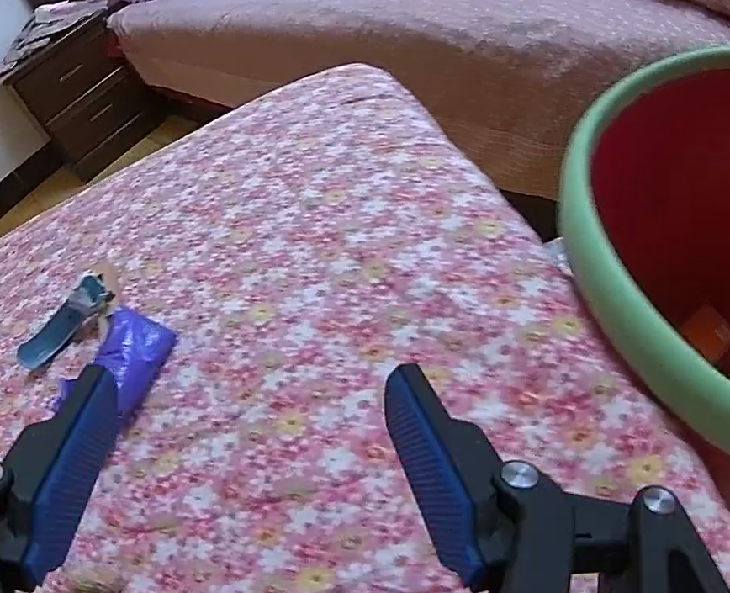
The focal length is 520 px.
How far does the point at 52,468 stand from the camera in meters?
0.073

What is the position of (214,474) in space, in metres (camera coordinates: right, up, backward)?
(-0.061, -0.077, -0.205)

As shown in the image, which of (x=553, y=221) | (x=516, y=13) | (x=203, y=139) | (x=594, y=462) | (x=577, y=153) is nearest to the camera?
(x=594, y=462)

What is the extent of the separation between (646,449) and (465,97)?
672mm

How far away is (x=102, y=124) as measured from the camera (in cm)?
161.8

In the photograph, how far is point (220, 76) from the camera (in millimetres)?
1228

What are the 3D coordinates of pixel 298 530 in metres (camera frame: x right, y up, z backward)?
(-0.021, -0.090, -0.182)

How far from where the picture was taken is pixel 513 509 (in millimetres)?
78

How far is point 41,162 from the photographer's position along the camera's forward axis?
1780 millimetres

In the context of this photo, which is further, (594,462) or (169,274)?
(169,274)

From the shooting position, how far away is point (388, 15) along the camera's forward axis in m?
0.755

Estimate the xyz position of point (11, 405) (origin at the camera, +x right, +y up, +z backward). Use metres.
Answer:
(-0.215, -0.075, -0.263)

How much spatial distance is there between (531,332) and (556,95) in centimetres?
53.2

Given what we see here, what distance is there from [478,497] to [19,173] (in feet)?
7.362

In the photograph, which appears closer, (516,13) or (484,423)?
(484,423)

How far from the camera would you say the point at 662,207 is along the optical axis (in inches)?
12.07

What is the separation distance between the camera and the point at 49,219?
1.293 ft

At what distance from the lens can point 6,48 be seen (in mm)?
1487

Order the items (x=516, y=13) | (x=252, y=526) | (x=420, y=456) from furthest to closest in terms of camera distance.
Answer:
(x=516, y=13) > (x=252, y=526) > (x=420, y=456)

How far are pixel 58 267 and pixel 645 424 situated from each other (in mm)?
388

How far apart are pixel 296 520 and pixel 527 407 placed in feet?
0.316

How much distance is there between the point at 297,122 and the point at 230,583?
0.315 meters

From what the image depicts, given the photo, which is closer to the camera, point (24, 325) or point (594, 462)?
point (594, 462)
